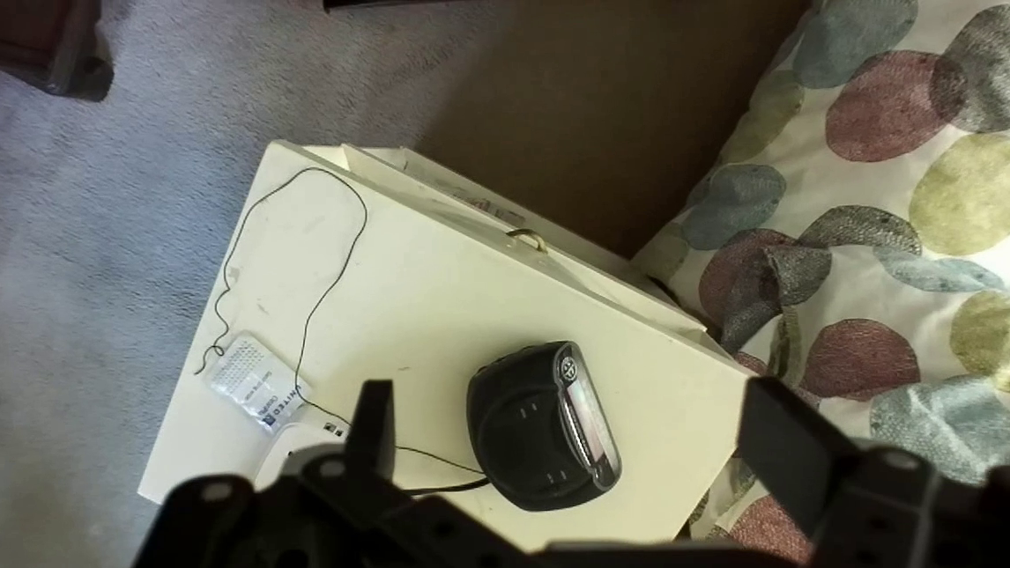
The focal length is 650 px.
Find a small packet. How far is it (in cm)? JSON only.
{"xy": [248, 377], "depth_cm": 56.2}
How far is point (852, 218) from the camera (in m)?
0.754
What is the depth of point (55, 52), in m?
1.065
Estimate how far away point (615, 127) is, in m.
1.128
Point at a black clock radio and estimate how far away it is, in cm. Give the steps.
Position in the image: (545, 450)
Edge pixels: (509, 355), (567, 506)
Size in pixels = sqrt((567 - 509)**2 + (506 - 355)**2) = 162 px
True size ~ 13.4 cm
Distance = focal length * true size / size in pixels = 650 * 13.4 / 162 = 53.8 cm
